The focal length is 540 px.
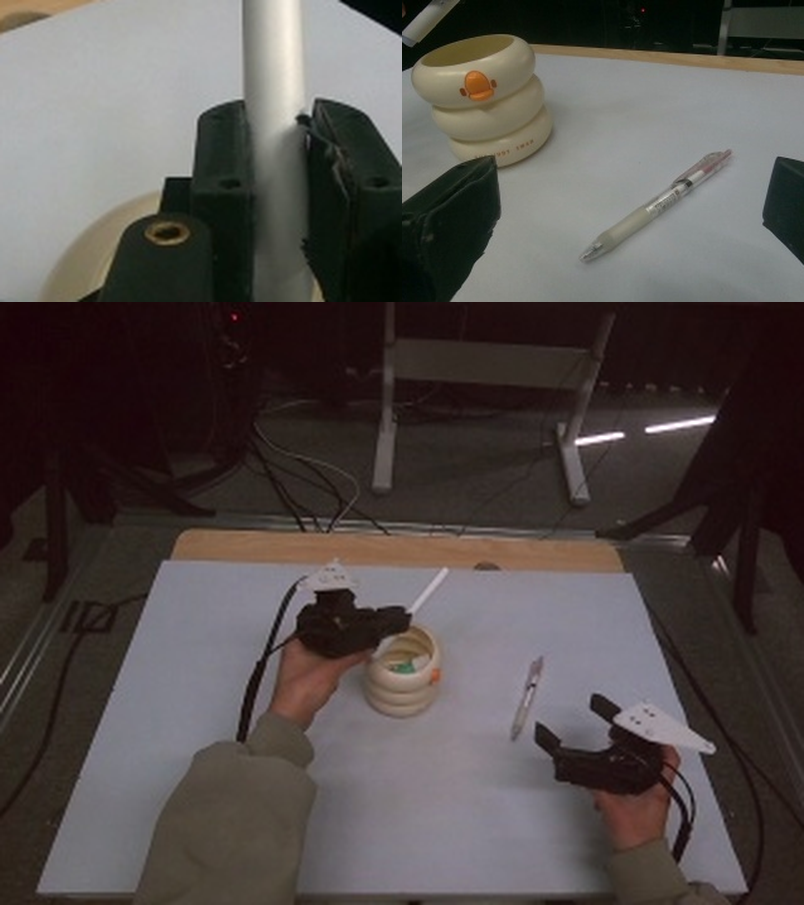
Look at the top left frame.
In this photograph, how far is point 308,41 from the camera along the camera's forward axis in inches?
17.24

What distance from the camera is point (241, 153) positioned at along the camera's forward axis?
83mm

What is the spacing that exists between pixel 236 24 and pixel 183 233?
14.78 inches

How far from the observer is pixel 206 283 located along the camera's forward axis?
63 millimetres

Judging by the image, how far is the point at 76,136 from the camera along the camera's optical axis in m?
0.30

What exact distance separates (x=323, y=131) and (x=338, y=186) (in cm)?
1.2

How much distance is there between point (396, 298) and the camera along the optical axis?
0.08 m

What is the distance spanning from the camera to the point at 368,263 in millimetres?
75

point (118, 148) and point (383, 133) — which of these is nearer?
point (118, 148)

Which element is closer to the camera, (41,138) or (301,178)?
(301,178)

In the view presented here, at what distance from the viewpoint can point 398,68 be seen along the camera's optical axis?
17.55 inches

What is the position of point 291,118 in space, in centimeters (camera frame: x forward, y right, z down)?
(9.0, 1.5, -0.5)

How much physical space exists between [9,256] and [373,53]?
13.32 inches

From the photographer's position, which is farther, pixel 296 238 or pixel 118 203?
pixel 118 203

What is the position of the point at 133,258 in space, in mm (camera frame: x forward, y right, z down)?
(67, -8, 13)

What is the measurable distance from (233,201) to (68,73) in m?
0.28

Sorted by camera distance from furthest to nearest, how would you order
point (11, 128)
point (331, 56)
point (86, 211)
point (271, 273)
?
1. point (331, 56)
2. point (11, 128)
3. point (86, 211)
4. point (271, 273)

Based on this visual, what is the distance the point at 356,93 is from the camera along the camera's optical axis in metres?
0.40

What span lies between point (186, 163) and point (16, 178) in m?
0.09

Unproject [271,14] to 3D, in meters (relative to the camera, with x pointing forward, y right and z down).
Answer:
(0.093, 0.012, -0.024)

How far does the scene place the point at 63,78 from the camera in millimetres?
330

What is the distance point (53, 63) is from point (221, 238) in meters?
0.29

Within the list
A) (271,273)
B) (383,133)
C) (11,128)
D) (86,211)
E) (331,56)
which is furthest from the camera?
(331,56)
